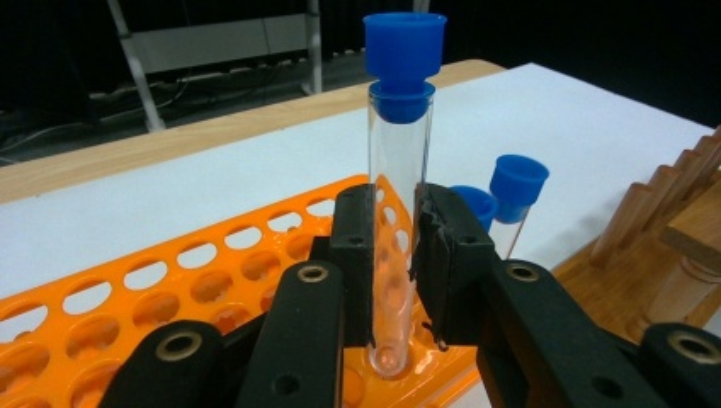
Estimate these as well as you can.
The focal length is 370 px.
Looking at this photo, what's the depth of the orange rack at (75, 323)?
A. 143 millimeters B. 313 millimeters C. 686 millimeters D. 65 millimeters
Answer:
A. 143 millimeters
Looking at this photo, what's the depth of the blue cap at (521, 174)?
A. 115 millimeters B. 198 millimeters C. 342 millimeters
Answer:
A. 115 millimeters
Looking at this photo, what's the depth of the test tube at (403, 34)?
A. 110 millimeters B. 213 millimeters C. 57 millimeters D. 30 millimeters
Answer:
C. 57 millimeters
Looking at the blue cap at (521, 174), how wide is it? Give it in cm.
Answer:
1.4 centimeters
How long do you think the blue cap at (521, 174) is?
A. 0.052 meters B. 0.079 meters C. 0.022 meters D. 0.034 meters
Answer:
C. 0.022 meters
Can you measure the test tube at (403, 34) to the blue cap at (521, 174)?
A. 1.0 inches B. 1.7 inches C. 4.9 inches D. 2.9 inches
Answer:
D. 2.9 inches
